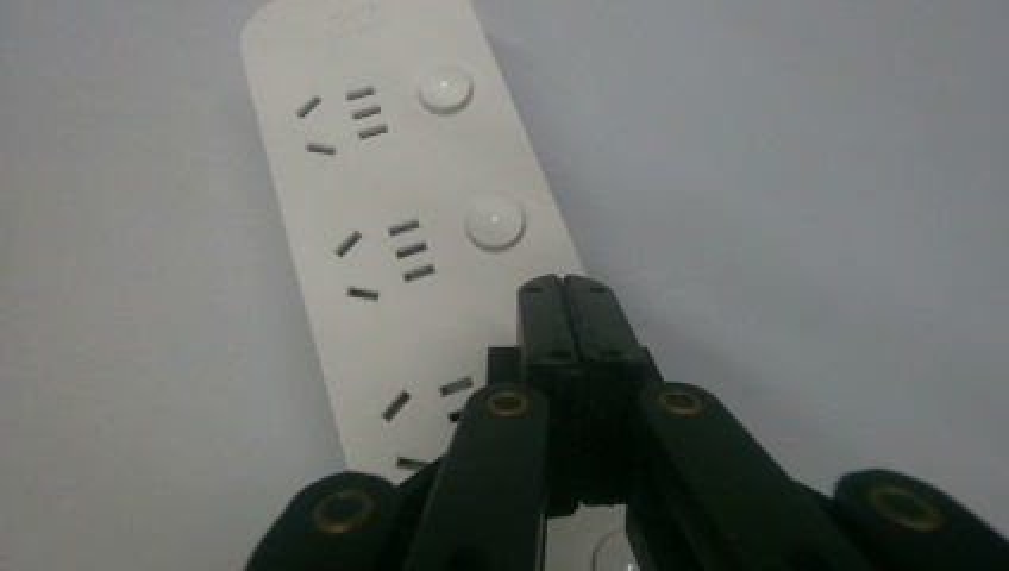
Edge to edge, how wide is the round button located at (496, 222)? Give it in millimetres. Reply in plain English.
The round button located at (496, 222) is roughly 15 mm across.
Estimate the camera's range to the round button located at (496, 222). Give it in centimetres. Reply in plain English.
In camera coordinates, the round button located at (496, 222) has a depth of 12.8 cm.
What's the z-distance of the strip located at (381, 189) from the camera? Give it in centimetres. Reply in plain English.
Along the camera's viewing axis, the strip located at (381, 189) is 13.1 cm out.
